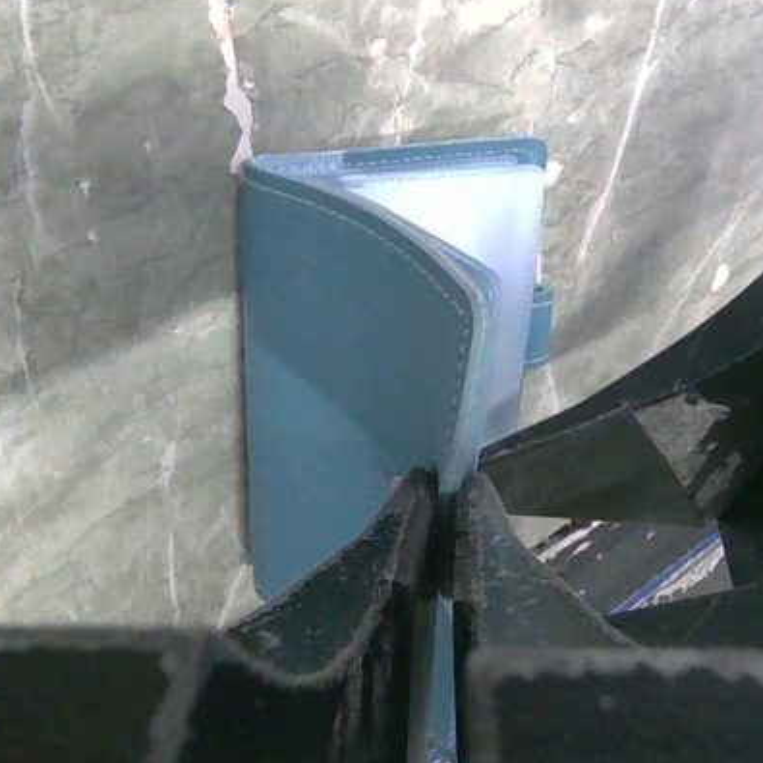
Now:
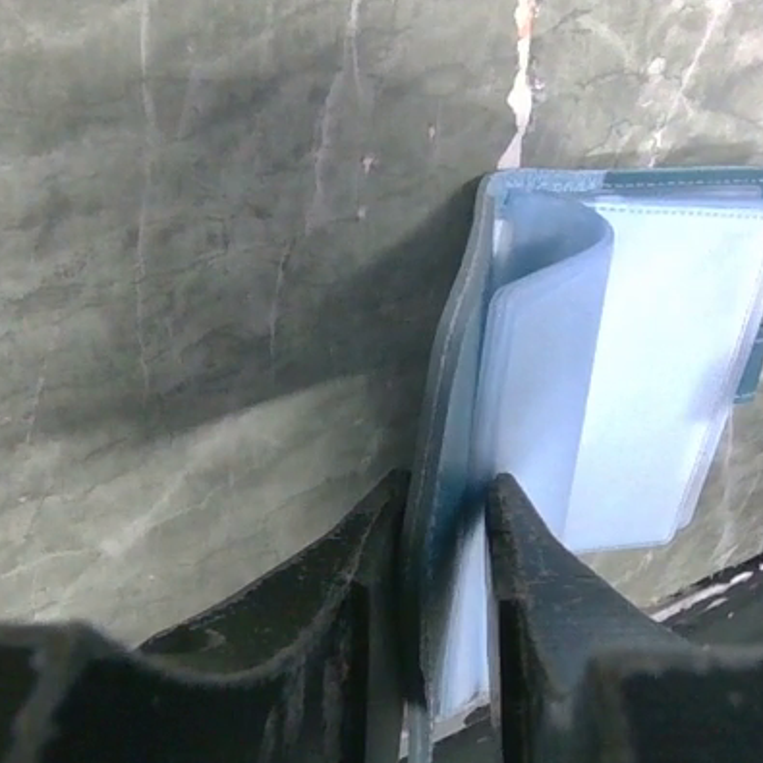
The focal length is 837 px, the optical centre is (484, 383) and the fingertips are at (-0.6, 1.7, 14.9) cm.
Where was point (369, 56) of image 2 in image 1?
[58, 82]
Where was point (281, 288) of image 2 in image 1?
[22, 323]
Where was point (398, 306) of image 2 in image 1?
[160, 320]
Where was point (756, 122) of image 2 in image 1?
[499, 86]
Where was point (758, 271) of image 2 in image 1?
[529, 236]
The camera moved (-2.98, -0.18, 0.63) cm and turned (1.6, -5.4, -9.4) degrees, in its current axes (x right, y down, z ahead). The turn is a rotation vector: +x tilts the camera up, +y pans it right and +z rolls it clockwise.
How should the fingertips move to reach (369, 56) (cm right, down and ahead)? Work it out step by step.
Same point in image 1: (58, 82)
Lens distortion: small
With the camera's turn undone = (58, 82) rotated by (-1.6, 5.4, 9.4) degrees = (206, 63)
Parallax in x = 206 - 369 = -163 px
Pixels from centre = 206 - 484 = -278 px
Depth = (focal length * move right - pixels from centre * move ahead) / parallax = (837 * (-2.98) - (-278) * 0.63) / (-163) = (-2494.26 - (-175.14)) / (-163) = -2319.12 / (-163) = 14.2 cm
Right of the camera = (x - centre x) * depth / focal length = (369 - 484) * 14.2 / 837 = -2.0 cm
Down from the camera = (y - centre y) * depth / focal length = (56 - 383) * 14.2 / 837 = -5.5 cm
From the fingertips = (right, down, depth) - fingertips = (-2.0, -5.5, 14.2) - (-0.6, 1.7, 14.9) = (-1.4, -7.2, -0.7) cm
Would closing now pinch that exact spot? no
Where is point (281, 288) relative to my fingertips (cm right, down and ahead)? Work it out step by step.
Same point in image 1: (22, 323)
Lens distortion: small
With the camera's turn undone = (22, 323) rotated by (-1.6, 5.4, 9.4) degrees = (134, 284)
Parallax in x = 134 - 281 = -147 px
Pixels from centre = 134 - 484 = -350 px
Depth = (focal length * move right - pixels from centre * move ahead) / parallax = (837 * (-2.98) - (-350) * 0.63) / (-147) = (-2494.26 - (-220.5)) / (-147) = -2273.76 / (-147) = 15.5 cm
Right of the camera = (x - centre x) * depth / focal length = (281 - 484) * 15.5 / 837 = -3.8 cm
Down from the camera = (y - centre y) * depth / focal length = (288 - 383) * 15.5 / 837 = -1.8 cm
From the fingertips = (right, down, depth) - fingertips = (-3.8, -1.8, 15.5) - (-0.6, 1.7, 14.9) = (-3.2, -3.5, 0.6) cm
Would closing now pinch that exact spot? no
